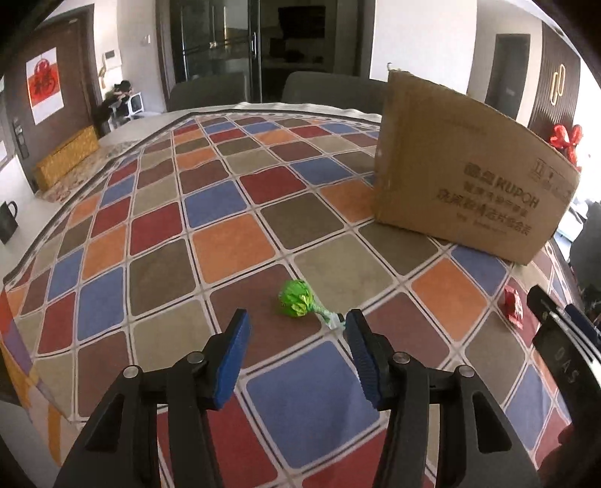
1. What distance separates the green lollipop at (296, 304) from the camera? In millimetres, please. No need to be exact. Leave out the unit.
148
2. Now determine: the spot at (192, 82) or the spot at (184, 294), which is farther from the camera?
spot at (192, 82)
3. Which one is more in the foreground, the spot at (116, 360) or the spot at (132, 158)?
spot at (116, 360)
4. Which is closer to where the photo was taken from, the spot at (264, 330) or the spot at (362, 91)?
spot at (264, 330)
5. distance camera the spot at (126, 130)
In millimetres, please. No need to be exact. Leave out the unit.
609
